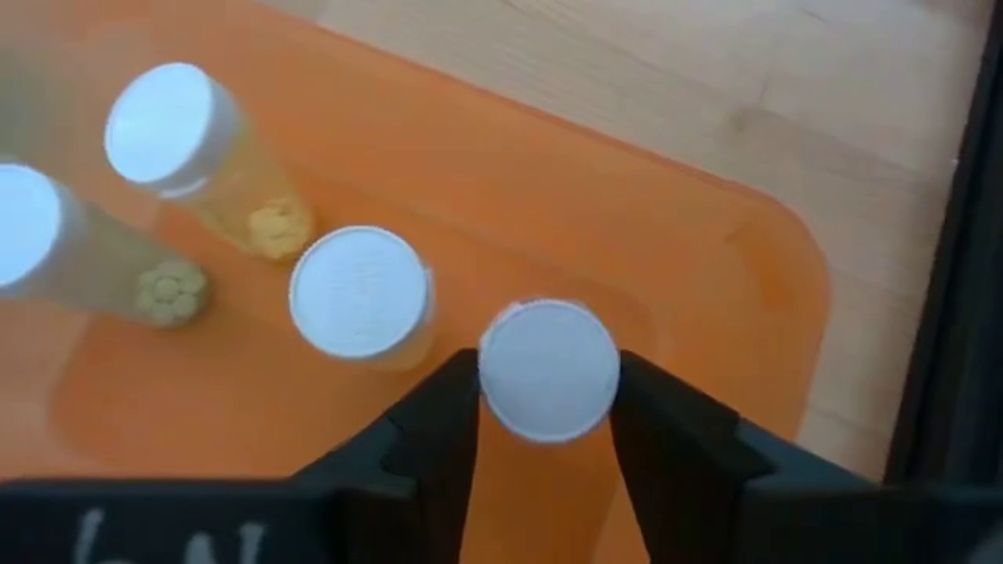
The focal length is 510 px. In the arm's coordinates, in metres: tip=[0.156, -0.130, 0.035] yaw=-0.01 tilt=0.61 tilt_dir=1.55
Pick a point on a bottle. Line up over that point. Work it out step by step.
Bottle: at (547, 370)
Spot straight below the gripper: (547, 369)
Error right in the picture: about -0.002 m
Error up in the picture: about -0.002 m
Picture right, in the arm's axes = (cos(yaw), sin(yaw)) = (cos(-0.01), sin(-0.01)) = (1.000, -0.010)
Picture up, in the arm's axes = (-sin(yaw), cos(yaw)) = (0.010, 1.000)
Move = error right * picture right + error up * picture up = -0.002 * (1.000, -0.010) + (-0.002) * (0.010, 1.000) = (-0.002, -0.002) m
Target = tip + move = (0.156, -0.130) + (-0.002, -0.002) = (0.154, -0.132) m
Length of the move = sqrt((-0.002)^2 + (-0.002)^2) = 0.003 m
Lined up already (within 0.02 m)? 0.003 < 0.02, so yes
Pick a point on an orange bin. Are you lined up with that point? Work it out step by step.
Orange bin: at (659, 235)
Spot straight below the gripper: (547, 369)
Error right in the picture: about 0.042 m
Error up in the picture: about 0.046 m
Picture right, in the arm's axes = (cos(yaw), sin(yaw)) = (cos(-0.01), sin(-0.01)) = (1.000, -0.010)
Picture up, in the arm's axes = (-sin(yaw), cos(yaw)) = (0.010, 1.000)
Move = error right * picture right + error up * picture up = 0.042 * (1.000, -0.010) + 0.046 * (0.010, 1.000) = (0.042, 0.046) m
Target = tip + move = (0.156, -0.130) + (0.042, 0.046) = (0.198, -0.084) m
Length of the move = sqrt(0.042^2 + 0.046^2) = 0.062 m
Lined up (within 0.02 m)? 0.062 >= 0.02, so no
